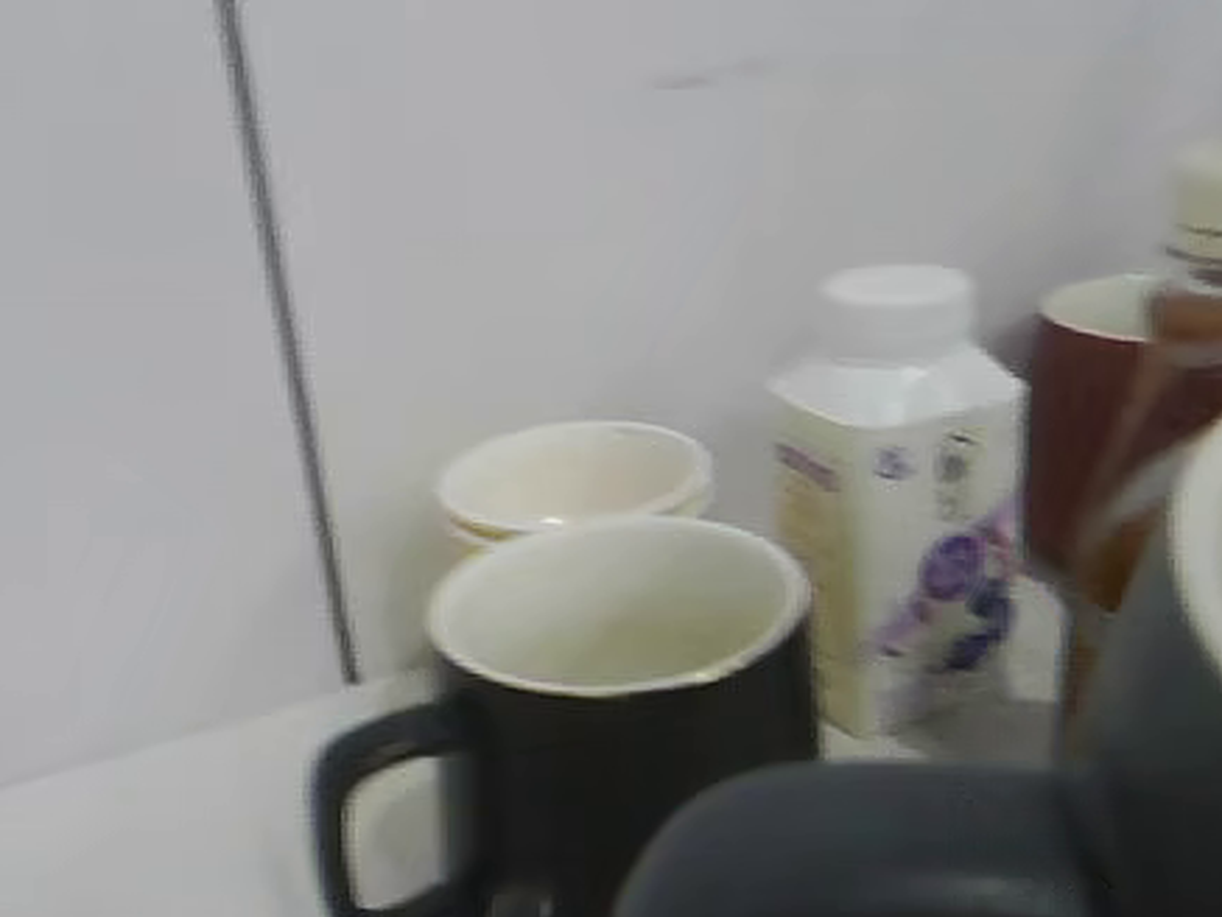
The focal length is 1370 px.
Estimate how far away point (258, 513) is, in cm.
41.1
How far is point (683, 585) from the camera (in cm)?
31.6
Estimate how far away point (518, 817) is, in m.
0.28
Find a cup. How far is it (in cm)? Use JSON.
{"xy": [624, 655], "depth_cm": 32.2}
